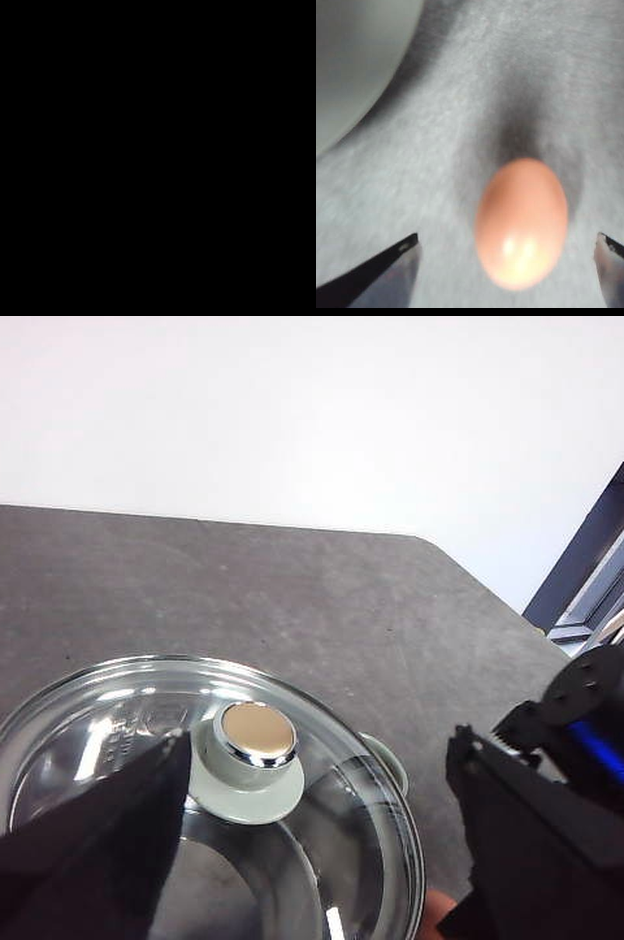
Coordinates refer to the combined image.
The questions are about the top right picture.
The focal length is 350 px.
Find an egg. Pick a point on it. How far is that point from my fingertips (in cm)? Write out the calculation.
Where the fingertips would meet: at (508, 242), depth ≈ 13.4 cm
Egg: at (523, 222), depth ≈ 15.0 cm
Forward = object depth - fingertip depth = 15.0 - 13.4 = 1.6 cm
Right of the fingertips ≈ 0.6 cm
Down from the fingertips ≈ -0.5 cm
Total distance = √(forward² + right² + down²) = √(1.6² + 0.6² + (-0.5)²) = 1.8 cm
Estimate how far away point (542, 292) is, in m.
0.192
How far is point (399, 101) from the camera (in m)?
0.189
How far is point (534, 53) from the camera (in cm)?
18.1
